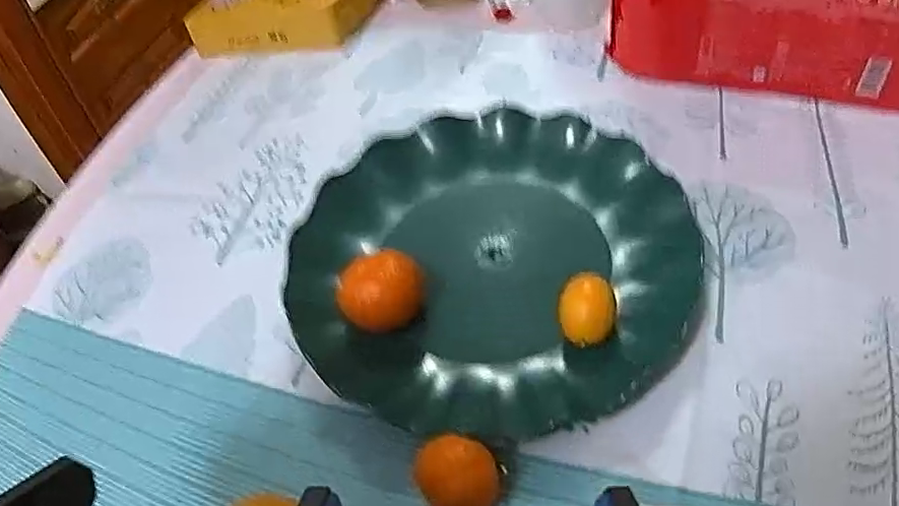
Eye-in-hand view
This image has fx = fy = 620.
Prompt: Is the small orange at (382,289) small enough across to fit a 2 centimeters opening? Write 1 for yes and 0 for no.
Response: 0

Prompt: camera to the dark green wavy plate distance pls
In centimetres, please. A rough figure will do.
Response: Approx. 39 centimeters

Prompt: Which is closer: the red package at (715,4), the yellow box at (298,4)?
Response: The red package

